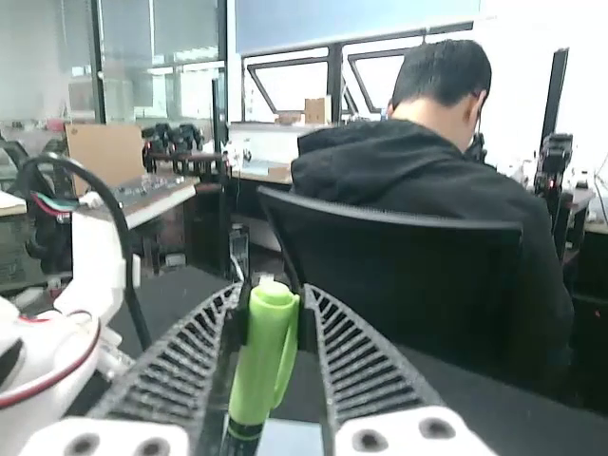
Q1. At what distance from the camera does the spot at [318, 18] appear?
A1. 238 centimeters

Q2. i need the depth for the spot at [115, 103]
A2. 297 centimeters

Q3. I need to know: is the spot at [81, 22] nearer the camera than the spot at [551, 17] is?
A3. no

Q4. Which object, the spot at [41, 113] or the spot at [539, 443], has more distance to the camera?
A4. the spot at [41, 113]

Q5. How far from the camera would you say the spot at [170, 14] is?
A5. 295 centimeters

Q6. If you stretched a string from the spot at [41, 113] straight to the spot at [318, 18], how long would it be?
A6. 179 centimeters

